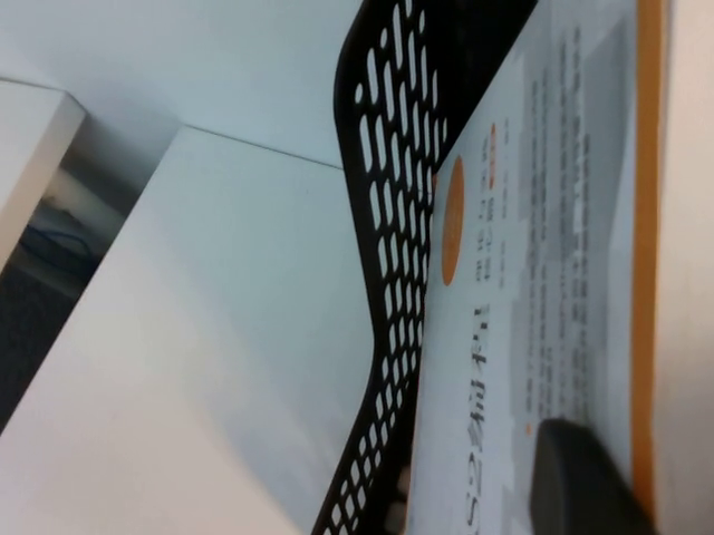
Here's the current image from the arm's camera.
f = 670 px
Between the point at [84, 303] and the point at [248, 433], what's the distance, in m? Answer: 0.177 m
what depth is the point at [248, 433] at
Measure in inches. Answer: 18.7 in
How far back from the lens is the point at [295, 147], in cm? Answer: 54.7 cm
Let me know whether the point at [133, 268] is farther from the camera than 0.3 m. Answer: yes
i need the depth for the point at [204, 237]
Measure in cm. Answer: 54.5 cm
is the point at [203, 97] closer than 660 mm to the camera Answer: yes
